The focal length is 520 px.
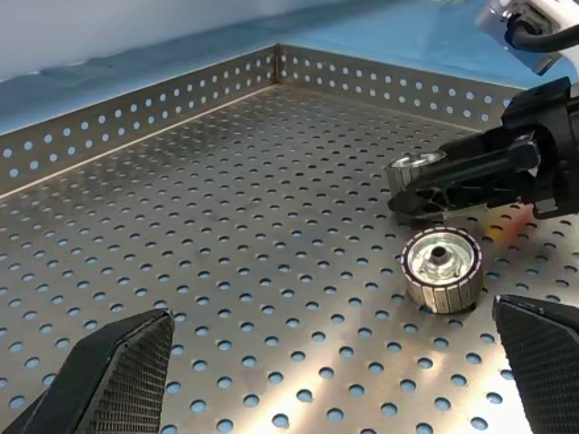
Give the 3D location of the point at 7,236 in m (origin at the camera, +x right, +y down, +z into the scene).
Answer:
(-0.178, 0.012, 0.323)

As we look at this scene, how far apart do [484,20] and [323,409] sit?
21.4 centimetres

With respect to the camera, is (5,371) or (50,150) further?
(50,150)

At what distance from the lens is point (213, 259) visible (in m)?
0.301

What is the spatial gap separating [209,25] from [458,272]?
576 mm

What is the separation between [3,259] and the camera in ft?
0.998

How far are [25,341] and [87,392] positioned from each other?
21.0cm

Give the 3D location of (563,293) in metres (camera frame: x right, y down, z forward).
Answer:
(0.143, 0.040, 0.268)

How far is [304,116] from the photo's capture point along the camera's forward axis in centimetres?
47.5

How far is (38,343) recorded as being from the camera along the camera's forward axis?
0.811 ft

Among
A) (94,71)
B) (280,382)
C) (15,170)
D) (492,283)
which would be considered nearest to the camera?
(280,382)

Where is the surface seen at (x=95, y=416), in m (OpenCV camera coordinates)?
(-0.026, 0.027, 0.068)

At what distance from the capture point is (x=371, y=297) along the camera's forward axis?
269mm

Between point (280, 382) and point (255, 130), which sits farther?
point (255, 130)

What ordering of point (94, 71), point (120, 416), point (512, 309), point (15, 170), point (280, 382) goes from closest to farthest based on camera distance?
point (120, 416) → point (512, 309) → point (280, 382) → point (15, 170) → point (94, 71)

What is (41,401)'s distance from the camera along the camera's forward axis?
0.069m

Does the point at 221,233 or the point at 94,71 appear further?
the point at 94,71

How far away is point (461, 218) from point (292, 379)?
165 millimetres

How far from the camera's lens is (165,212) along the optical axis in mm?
344

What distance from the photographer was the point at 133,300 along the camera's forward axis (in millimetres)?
273

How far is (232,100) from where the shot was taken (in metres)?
0.517

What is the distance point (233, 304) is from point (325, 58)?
0.312 metres

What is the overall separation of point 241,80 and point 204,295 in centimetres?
30.1
